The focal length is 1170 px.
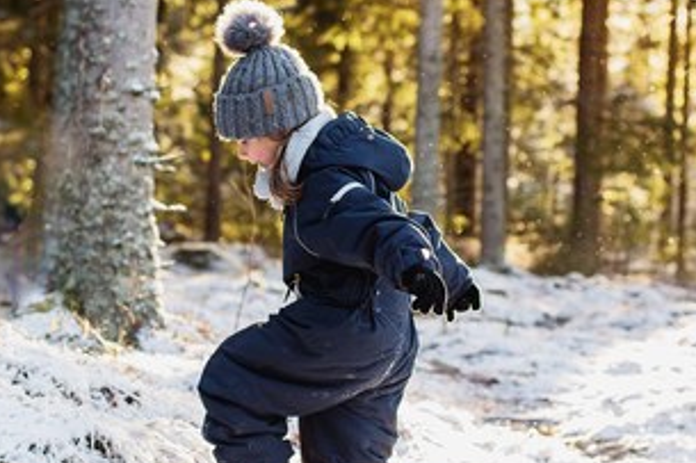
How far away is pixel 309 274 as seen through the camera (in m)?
3.83

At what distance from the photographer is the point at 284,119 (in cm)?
388

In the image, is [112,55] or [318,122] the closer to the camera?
[318,122]

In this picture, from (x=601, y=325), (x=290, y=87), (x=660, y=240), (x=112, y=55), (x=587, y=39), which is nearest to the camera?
(x=290, y=87)

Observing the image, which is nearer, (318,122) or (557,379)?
(318,122)

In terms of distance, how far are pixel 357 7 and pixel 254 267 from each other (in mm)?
6742

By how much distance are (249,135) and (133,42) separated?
3.46 metres

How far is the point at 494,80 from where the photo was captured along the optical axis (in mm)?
17076

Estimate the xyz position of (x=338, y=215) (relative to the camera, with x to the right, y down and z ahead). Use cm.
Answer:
(-3, -5, 357)

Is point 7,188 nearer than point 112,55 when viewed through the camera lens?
No

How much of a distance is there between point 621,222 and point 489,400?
15233 mm

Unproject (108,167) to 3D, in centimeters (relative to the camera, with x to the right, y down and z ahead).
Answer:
(-146, -39, 707)

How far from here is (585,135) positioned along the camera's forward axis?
1871 centimetres

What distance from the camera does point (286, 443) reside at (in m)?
3.90

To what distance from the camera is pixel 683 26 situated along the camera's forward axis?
906 inches

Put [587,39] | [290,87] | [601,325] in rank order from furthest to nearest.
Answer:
[587,39] → [601,325] → [290,87]

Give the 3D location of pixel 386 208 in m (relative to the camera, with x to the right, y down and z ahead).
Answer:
(0.12, -0.07, 3.55)

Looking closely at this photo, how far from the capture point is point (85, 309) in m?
7.04

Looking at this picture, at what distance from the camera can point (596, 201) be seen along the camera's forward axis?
19.2m

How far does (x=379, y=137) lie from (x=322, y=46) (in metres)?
16.9

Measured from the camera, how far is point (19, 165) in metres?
19.4

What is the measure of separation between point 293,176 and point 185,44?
1829 centimetres

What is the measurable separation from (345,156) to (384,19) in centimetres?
1671
